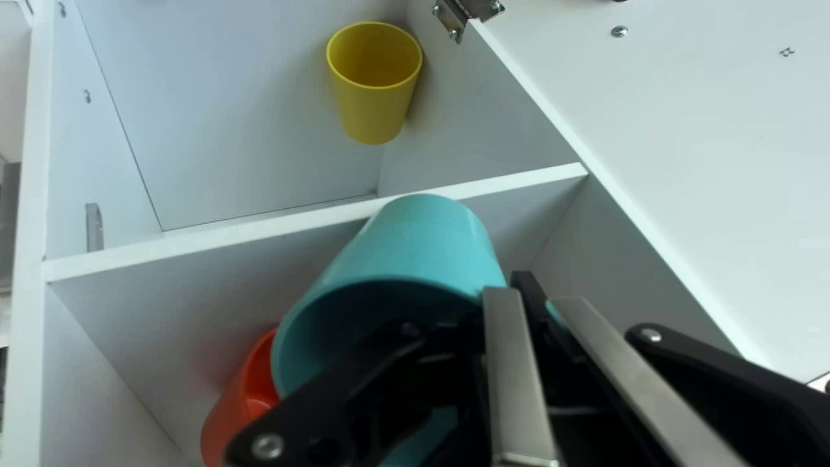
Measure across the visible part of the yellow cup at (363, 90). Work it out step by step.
Real span ≈ 10.1 cm
Edge pixels: (349, 135), (385, 23)
Span in pixels = sqrt((385 - 349)^2 + (135 - 23)^2) = 118 px
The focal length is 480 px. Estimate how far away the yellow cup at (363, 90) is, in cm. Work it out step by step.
Depth = focal length * real span / span in pixels = 480 * 10.1 / 118 = 41.1 cm
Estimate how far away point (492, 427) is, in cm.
8.1
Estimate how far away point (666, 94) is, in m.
0.27
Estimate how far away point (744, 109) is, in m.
0.26
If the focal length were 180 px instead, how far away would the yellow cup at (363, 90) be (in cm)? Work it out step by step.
Depth = focal length * real span / span in pixels = 180 * 10.1 / 118 = 15.4 cm
